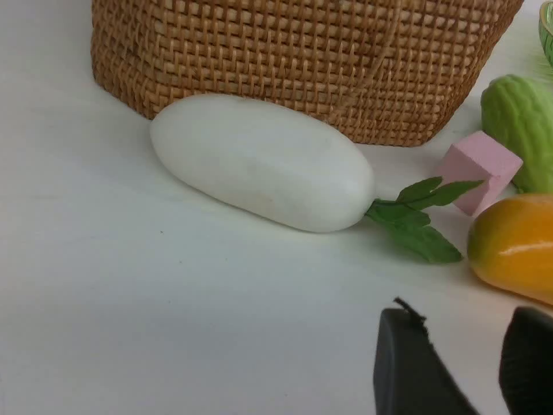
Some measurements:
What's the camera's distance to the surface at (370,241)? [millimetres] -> Roughly 297 millimetres from the viewpoint.
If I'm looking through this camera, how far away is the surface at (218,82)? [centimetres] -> Depth: 29.9 centimetres.
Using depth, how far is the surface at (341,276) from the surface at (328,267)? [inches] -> Approximately 0.3 inches.
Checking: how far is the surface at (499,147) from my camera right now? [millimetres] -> 333 millimetres, roughly.
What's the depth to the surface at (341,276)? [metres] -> About 0.273 metres from the camera.
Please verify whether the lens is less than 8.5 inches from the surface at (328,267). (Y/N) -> N.
